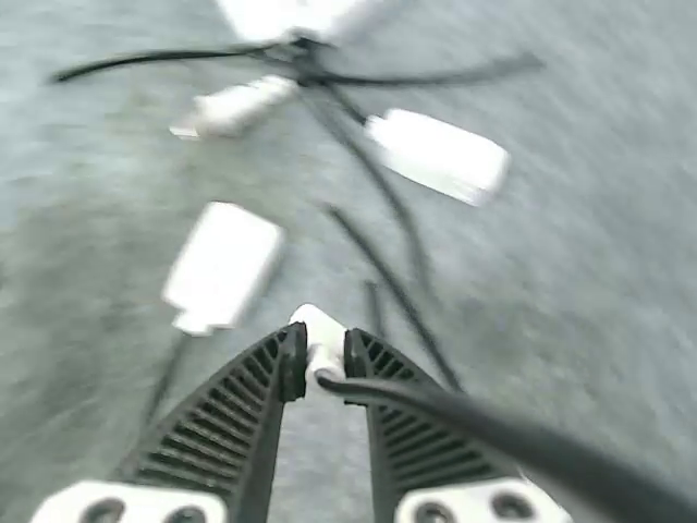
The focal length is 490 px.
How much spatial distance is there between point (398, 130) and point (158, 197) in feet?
0.41

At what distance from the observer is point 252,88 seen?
9.51 inches

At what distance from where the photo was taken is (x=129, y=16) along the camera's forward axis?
0.890ft

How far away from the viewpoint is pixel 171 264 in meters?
0.24

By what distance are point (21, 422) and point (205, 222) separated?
0.12 metres

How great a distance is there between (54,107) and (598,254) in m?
0.29

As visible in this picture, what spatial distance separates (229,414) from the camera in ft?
0.32

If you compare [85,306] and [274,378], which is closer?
[274,378]

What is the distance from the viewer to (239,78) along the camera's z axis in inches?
10.24

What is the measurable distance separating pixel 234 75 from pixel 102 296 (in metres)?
0.13

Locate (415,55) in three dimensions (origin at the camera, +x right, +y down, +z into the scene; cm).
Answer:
(3.7, -10.6, 26.0)

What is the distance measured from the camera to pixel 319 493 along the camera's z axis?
221mm

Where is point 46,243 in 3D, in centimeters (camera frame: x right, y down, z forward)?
(-14.5, -0.7, 24.2)

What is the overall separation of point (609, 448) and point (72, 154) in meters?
0.30

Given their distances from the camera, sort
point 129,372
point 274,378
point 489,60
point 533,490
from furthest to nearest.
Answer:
point 489,60, point 129,372, point 274,378, point 533,490

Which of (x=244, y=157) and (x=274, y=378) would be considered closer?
(x=274, y=378)

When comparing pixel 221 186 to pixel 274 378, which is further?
pixel 221 186

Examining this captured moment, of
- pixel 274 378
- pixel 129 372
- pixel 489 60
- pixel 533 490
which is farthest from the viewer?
pixel 489 60

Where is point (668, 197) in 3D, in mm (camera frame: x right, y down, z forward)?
(162, -30, 249)

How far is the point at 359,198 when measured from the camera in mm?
243

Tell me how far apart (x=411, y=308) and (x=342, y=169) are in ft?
0.25

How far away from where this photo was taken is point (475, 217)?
0.24 m

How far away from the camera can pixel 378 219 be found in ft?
0.79
